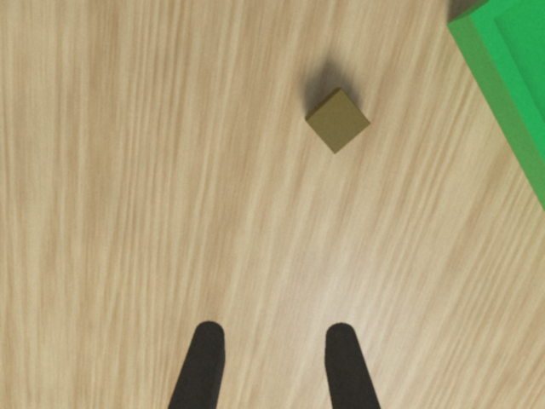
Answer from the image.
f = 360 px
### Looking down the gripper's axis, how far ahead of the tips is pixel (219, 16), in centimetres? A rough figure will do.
13

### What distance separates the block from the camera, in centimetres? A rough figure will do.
18

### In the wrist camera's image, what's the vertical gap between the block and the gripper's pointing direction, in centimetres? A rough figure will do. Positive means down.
-5

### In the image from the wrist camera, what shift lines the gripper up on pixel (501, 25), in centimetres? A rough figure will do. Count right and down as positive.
(+11, -9)

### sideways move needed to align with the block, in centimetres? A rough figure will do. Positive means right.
+3

